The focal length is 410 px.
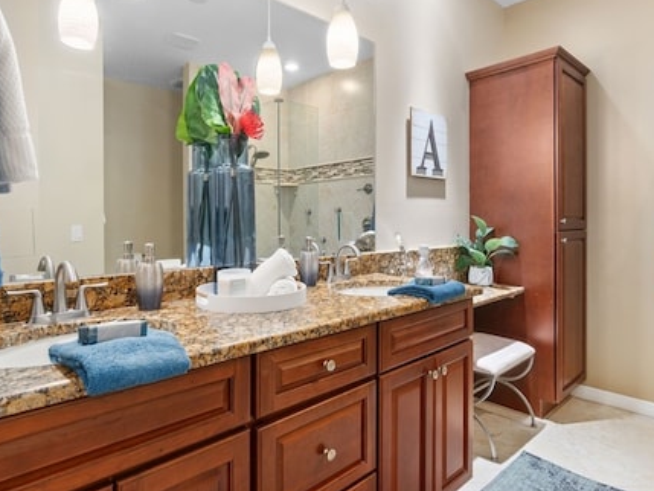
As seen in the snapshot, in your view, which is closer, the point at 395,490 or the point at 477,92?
the point at 395,490

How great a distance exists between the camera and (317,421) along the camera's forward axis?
116 cm

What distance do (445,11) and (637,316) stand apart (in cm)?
226

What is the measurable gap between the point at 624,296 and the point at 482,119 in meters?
1.43

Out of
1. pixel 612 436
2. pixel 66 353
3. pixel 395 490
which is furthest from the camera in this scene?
pixel 612 436

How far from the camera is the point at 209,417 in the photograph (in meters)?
0.93

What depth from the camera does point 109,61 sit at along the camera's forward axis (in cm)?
132

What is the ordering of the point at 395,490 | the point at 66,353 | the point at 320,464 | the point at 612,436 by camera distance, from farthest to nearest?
the point at 612,436, the point at 395,490, the point at 320,464, the point at 66,353

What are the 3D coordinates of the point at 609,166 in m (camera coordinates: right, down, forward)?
(1.82, -0.52, 2.62)

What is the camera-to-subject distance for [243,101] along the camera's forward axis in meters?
1.56

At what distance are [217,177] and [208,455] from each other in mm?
955

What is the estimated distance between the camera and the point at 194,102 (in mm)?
1473

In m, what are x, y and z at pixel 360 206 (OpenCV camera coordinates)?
(0.17, -0.21, 2.10)

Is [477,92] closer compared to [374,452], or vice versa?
[374,452]

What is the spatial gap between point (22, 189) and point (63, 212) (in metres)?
0.12

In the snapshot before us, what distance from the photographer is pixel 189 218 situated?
152cm

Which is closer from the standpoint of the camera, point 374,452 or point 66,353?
point 66,353

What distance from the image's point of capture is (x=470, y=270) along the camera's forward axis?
2610mm

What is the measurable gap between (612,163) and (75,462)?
3072 mm

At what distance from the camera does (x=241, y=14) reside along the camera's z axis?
5.29 ft

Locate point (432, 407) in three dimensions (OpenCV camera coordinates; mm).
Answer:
(379, 575, 1521)

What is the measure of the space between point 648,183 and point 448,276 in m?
1.33

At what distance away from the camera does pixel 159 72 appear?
1.43 meters
